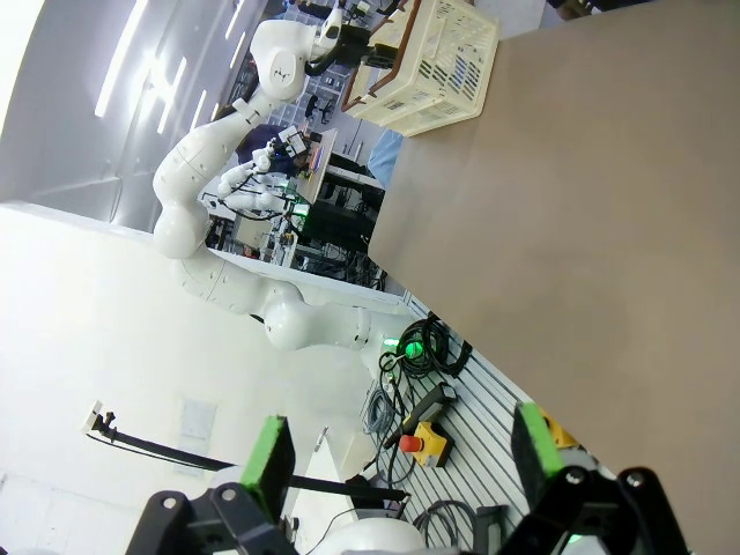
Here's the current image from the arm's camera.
Q1. What's the z-distance of the surface at (137, 401) from the camera? Spell it out.
A1. One hundred thirty centimetres.

Q2. how far apart the table near (601, 232) and the surface at (15, 352)
Spell it out.
A2. One hundred seventy-four centimetres.

Q3. What's the camera's distance to the table near (601, 232)? Spell it out.
A3. Forty-eight centimetres.

Q4. What distance separates the surface at (204, 311) from the camera? Spell it out.
A4. One hundred twenty-nine centimetres.

Q5. distance from camera to the surface at (15, 352)? Spell it out.
A5. One hundred sixteen centimetres.

Q6. Tell me how far into the scene the surface at (509, 76) sits, measured from the camera. Spell it out.
A6. Seventy-six centimetres.

